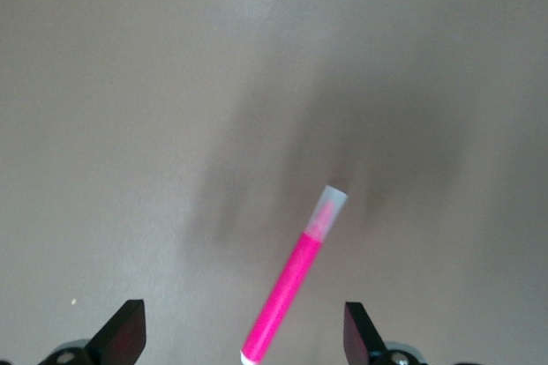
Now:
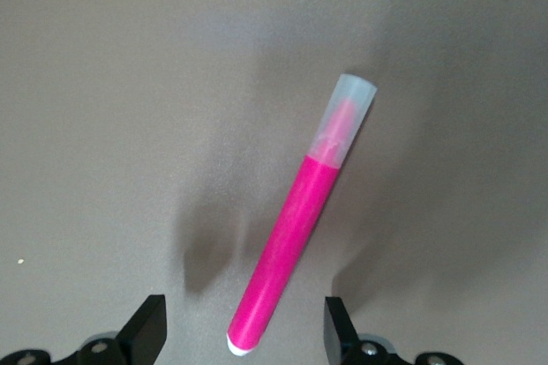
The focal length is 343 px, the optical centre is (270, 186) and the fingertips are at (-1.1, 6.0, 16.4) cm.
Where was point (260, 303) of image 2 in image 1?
[271, 326]
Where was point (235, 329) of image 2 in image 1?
[248, 347]
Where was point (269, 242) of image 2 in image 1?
[277, 288]
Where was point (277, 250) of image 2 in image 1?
[282, 292]
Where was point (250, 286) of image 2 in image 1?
[262, 313]
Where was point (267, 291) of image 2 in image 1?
[276, 320]
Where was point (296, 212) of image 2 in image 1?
[296, 269]
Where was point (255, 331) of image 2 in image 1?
[265, 347]
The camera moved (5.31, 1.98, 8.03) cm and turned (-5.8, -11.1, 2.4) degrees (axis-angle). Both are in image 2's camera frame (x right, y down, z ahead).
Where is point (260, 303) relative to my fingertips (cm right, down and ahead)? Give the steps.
In image 1: (271, 326)
Lens distortion: small
Without the rotation = (271, 326) rotated by (5.8, 11.1, -2.4) degrees = (342, 288)
Shift in x = 342 - 260 = 82 px
Pixels from centre = 342 - 270 = 72 px
Depth = (focal length · move right - pixels from centre · move ahead) / shift = (343 · 5.31 - 72 · 8.03) / 82 = (1821.33 - 578.16) / 82 = 1243.17 / 82 = 15.2 cm
Right of the camera = (x - centre x) · depth / focal length = (260 - 270) · 15.2 / 343 = -0.4 cm
Down from the camera = (y - centre y) · depth / focal length = (303 - 186) · 15.2 / 343 = 5.2 cm
Offset = (right, down, depth) - fingertips = (-0.4, 5.2, 15.2) - (-1.1, 6.0, 16.4) = (0.7, -0.8, -1.2) cm
If I closed now, would that point be between the fingertips? yes
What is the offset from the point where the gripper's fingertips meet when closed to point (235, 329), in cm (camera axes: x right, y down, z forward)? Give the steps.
In image 1: (248, 347)
Lens distortion: small
Without the rotation = (248, 347) rotated by (5.8, 11.1, -2.4) degrees = (320, 307)
Shift in x = 320 - 235 = 85 px
Pixels from centre = 320 - 270 = 50 px
Depth = (focal length · move right - pixels from centre · move ahead) / shift = (343 · 5.31 - 50 · 8.03) / 85 = (1821.33 - 401.5) / 85 = 1419.83 / 85 = 16.7 cm
Right of the camera = (x - centre x) · depth / focal length = (235 - 270) · 16.7 / 343 = -1.7 cm
Down from the camera = (y - centre y) · depth / focal length = (329 - 186) · 16.7 / 343 = 7.0 cm
Offset = (right, down, depth) - fingertips = (-1.7, 7.0, 16.7) - (-1.1, 6.0, 16.4) = (-0.6, 1.0, 0.3) cm
If I closed now, would that point be between the fingertips? maybe
